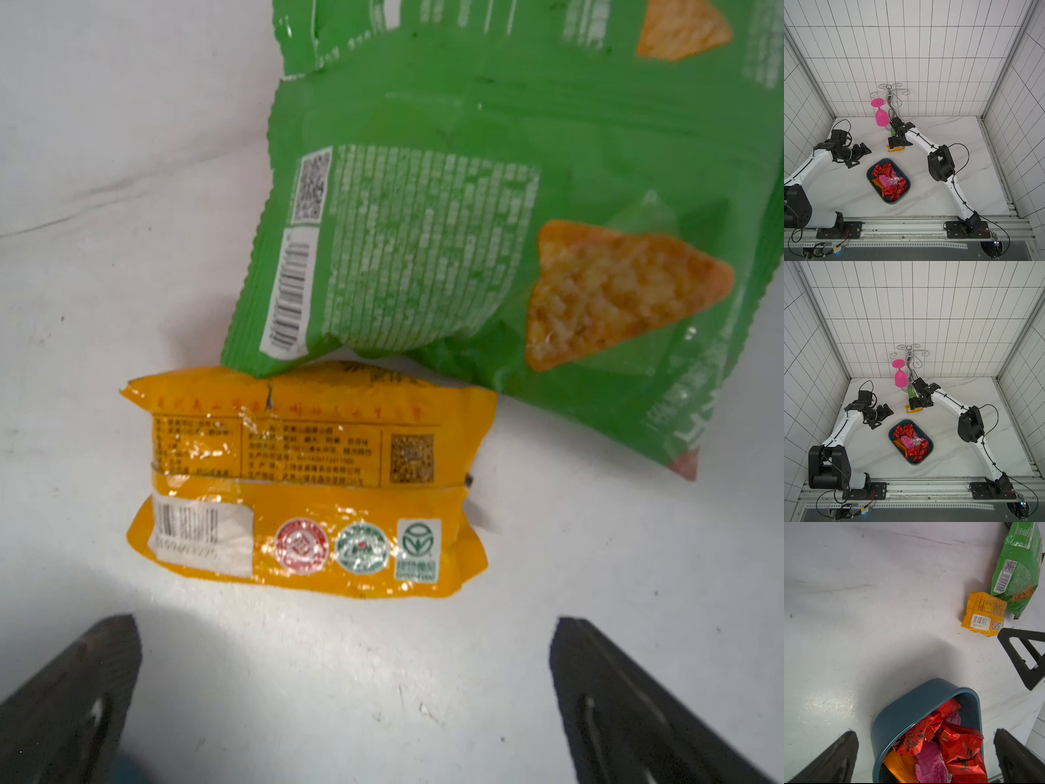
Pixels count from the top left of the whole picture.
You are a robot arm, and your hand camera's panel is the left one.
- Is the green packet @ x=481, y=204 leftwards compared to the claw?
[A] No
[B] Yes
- [A] No
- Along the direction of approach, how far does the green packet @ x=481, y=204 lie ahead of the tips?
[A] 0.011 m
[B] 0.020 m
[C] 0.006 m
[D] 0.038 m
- [D] 0.038 m
